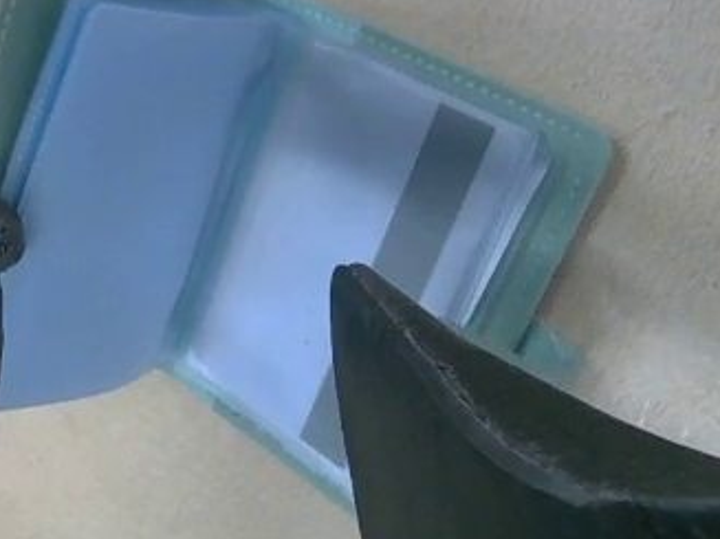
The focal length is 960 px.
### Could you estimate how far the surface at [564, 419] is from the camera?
3.6 inches

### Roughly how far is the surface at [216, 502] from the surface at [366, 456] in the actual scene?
5.4 inches

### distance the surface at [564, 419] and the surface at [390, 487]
1.1 inches

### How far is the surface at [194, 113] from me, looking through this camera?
7.8 inches

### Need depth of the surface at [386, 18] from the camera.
8.1 inches

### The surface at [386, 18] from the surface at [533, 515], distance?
6.0 inches

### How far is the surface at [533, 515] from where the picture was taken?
2.8 inches

